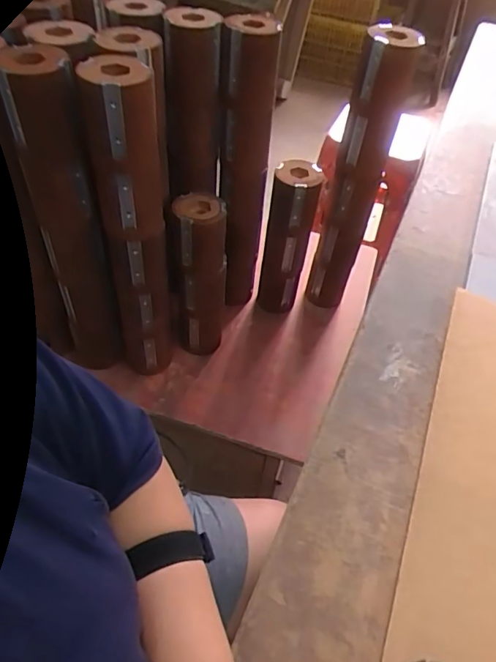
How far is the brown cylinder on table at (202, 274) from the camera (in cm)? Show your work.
Edge pixels: (198, 194), (200, 355)
True span ≈ 26.6 cm
Span in pixels = √((200 − 198)² + (355 − 194)²) = 161 px
Focal length ≈ 480 px
Depth = focal length × true span / span in pixels = 480 × 26.6 / 161 = 79.3 cm
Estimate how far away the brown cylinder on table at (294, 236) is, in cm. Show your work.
Edge pixels: (303, 160), (266, 311)
True span ≈ 28.9 cm
Span in pixels = √((303 − 266)² + (311 − 160)²) = 155 px
Depth = focal length × true span / span in pixels = 480 × 28.9 / 155 = 89.5 cm
